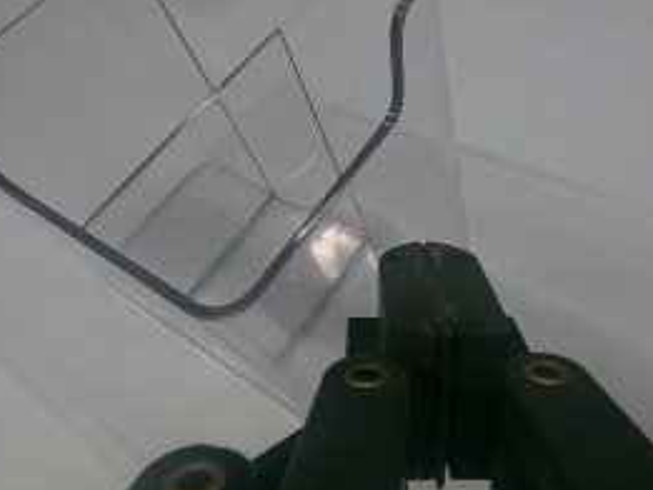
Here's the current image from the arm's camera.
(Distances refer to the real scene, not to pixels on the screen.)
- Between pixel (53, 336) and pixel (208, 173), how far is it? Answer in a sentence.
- Measured in 3D, the distance from pixel (208, 173) to pixel (53, 336) is 8.0 centimeters.
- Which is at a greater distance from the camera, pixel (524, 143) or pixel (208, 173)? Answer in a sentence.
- Depth comparison of pixel (524, 143) and pixel (208, 173): the farther is pixel (208, 173).
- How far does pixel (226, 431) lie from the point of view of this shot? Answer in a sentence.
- From the lens, pixel (226, 431) is about 15.4 centimeters away.
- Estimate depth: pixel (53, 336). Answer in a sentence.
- The distance between the lens and pixel (53, 336) is 19.4 centimeters.
